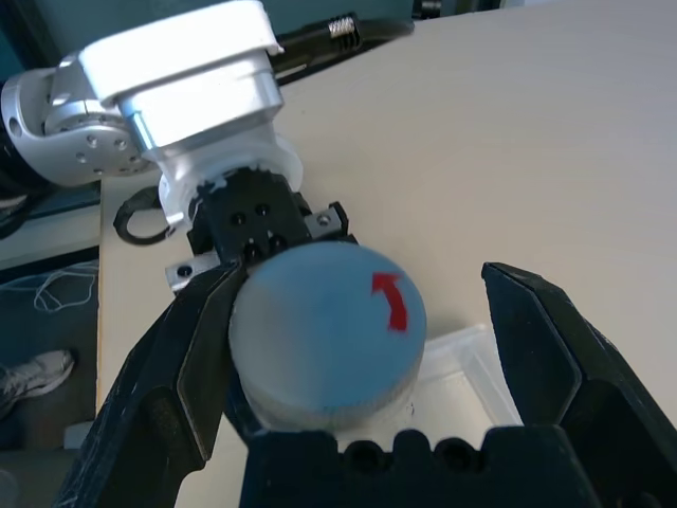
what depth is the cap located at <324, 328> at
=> The cap located at <324, 328> sits about 10.4 centimetres away.
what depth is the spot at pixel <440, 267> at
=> The spot at pixel <440, 267> sits about 34.5 centimetres away.
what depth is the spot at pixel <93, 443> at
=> The spot at pixel <93, 443> sits about 6.6 centimetres away.
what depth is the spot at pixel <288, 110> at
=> The spot at pixel <288, 110> sits about 52.0 centimetres away.
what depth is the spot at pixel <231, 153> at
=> The spot at pixel <231, 153> sits about 17.1 centimetres away.
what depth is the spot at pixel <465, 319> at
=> The spot at pixel <465, 319> sits about 31.0 centimetres away.
